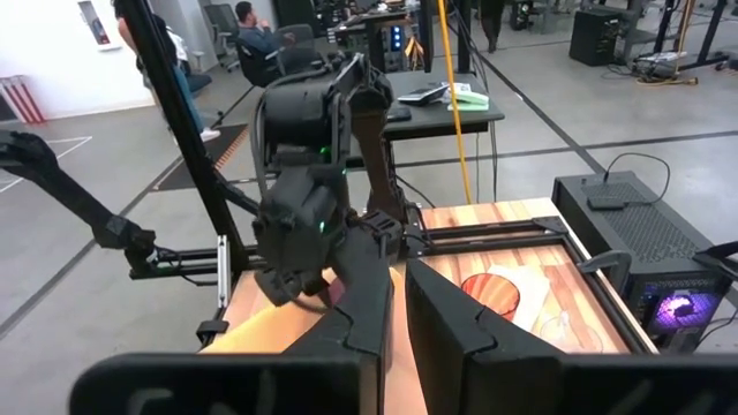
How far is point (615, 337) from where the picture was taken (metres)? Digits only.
0.6
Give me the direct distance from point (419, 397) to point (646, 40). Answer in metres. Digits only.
6.0
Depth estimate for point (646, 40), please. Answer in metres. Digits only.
4.7
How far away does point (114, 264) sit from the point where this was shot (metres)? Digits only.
2.5
